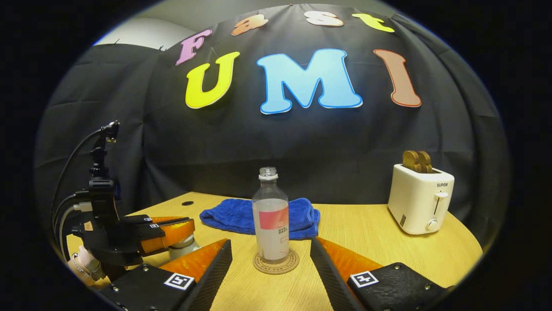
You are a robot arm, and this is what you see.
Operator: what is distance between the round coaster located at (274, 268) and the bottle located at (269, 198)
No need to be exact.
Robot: 16 centimetres.
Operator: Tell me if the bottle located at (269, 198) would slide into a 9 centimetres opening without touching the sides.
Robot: Yes.
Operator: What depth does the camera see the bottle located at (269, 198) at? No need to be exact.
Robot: 24 centimetres.
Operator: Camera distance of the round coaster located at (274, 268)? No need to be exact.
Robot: 25 centimetres.
